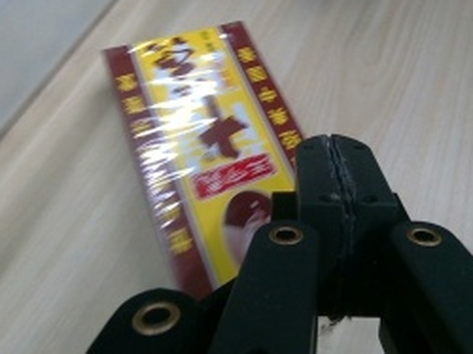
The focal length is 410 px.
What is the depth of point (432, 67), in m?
0.21
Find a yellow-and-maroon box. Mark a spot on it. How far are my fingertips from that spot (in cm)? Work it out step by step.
Where the fingertips would meet: at (328, 171), depth ≈ 11.4 cm
Yellow-and-maroon box: at (214, 131), depth ≈ 14.7 cm
Forward = object depth − fingertip depth = 14.7 − 11.4 = 3.3 cm
Right of the fingertips ≈ -3.8 cm
Down from the fingertips ≈ -1.2 cm
Straight-line distance = √(forward² + right² + down²) = √(3.3² + (-3.8)² + (-1.2)²) = 5.2 cm
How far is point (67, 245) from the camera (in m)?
0.14
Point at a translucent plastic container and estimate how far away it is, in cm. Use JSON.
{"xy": [14, 25], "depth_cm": 13.9}
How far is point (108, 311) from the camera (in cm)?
13.5
